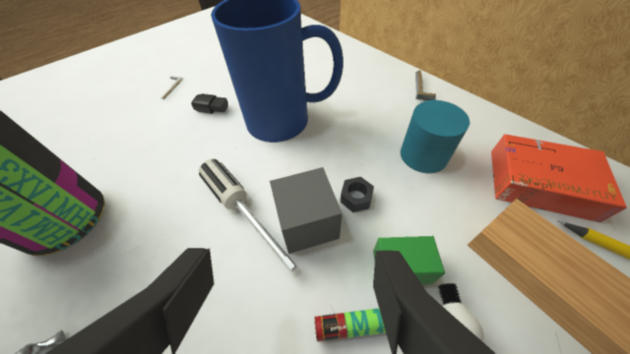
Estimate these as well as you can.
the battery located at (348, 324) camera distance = 163 millimetres
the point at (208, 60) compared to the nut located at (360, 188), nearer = the nut located at (360, 188)
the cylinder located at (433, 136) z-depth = 212 millimetres
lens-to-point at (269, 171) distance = 255 millimetres
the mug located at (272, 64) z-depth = 210 millimetres
